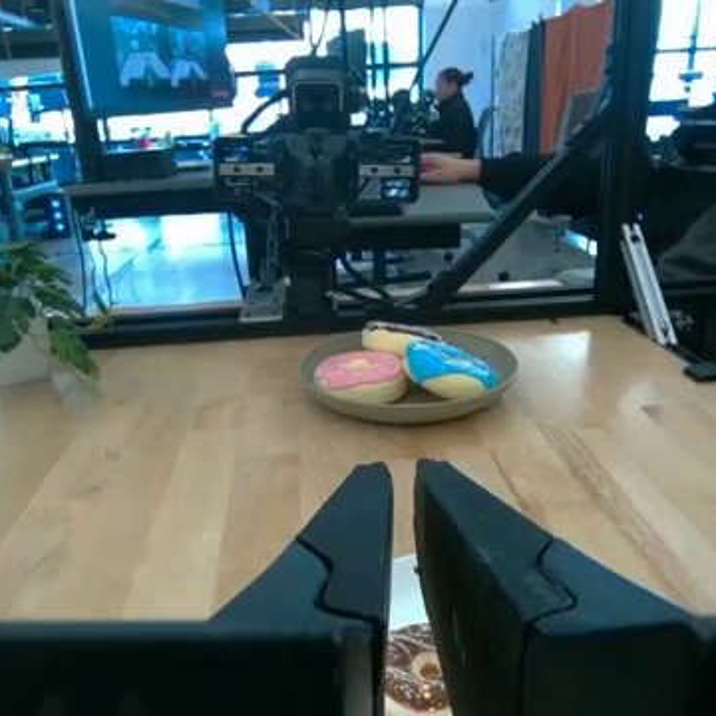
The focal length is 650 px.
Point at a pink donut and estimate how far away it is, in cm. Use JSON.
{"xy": [358, 376], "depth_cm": 55.7}
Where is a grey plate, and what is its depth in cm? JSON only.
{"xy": [420, 408], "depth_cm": 51.6}
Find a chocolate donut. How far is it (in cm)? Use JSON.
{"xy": [416, 663], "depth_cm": 28.8}
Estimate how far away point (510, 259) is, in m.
0.89
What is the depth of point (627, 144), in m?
0.72
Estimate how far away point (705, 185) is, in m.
0.84
